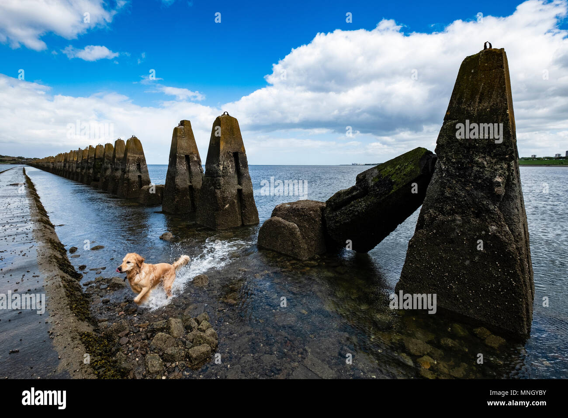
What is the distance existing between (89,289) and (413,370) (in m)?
7.11

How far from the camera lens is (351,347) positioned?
14.7ft

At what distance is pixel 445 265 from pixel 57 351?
6699 millimetres

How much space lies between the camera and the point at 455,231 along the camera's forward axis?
5453 mm

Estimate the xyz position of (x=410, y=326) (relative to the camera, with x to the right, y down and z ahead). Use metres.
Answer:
(2.38, 2.20, 5.08)

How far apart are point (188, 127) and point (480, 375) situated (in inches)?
718

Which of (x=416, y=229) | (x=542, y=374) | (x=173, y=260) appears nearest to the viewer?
(x=542, y=374)

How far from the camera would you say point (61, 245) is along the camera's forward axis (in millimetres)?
9859

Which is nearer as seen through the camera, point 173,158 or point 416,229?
point 416,229

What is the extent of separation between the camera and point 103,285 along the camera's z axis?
682cm

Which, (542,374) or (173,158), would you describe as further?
(173,158)

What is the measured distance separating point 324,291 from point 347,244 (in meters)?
2.64

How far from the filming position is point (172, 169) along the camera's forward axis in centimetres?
1733

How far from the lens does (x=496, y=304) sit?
5.02 meters

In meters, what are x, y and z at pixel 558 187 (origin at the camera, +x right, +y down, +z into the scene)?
(36.60, -2.88, 36.19)

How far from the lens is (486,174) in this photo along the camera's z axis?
205 inches

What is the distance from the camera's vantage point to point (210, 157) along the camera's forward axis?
13.4 m

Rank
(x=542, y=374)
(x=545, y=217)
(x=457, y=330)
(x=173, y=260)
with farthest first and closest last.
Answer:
1. (x=545, y=217)
2. (x=173, y=260)
3. (x=457, y=330)
4. (x=542, y=374)

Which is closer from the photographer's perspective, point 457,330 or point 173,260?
point 457,330

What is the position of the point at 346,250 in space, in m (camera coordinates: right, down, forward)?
(2.28, 1.51, 9.92)

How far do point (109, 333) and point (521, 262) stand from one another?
7.26 meters

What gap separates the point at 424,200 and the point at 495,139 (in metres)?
1.68

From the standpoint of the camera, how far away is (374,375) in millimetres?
3895
